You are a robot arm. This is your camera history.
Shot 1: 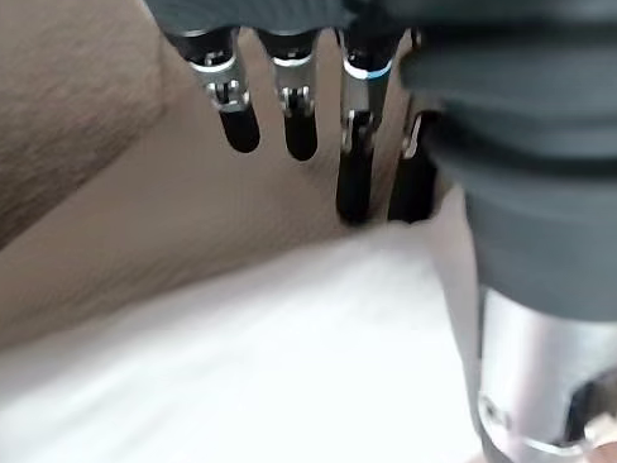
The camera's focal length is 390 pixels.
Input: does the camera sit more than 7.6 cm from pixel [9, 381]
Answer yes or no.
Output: Yes.
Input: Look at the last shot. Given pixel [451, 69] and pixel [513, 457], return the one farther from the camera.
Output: Pixel [513, 457] is the farther one.
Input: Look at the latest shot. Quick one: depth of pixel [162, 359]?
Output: Looks like 13.0 cm.
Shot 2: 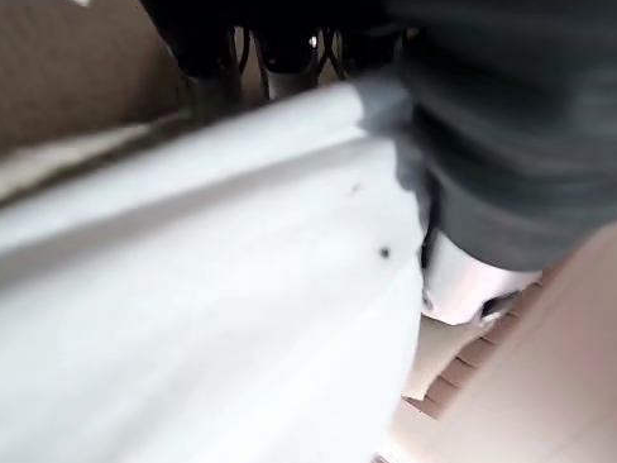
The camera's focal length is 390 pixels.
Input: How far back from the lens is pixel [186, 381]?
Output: I'd estimate 10.0 cm.
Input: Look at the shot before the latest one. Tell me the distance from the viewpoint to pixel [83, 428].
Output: It's roughly 11.9 cm from the lens.
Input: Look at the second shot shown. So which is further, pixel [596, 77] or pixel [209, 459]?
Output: Looks like pixel [209, 459].
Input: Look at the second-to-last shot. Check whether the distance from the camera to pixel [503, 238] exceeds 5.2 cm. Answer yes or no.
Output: Yes.
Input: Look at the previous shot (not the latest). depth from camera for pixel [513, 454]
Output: 11.9 cm or so.
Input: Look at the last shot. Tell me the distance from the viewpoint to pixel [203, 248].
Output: Around 9.5 cm.
